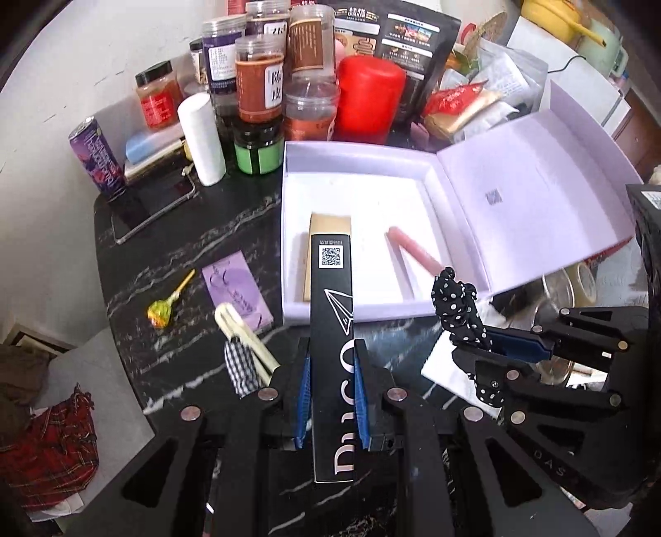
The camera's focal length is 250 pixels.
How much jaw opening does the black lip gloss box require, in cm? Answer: 2 centimeters
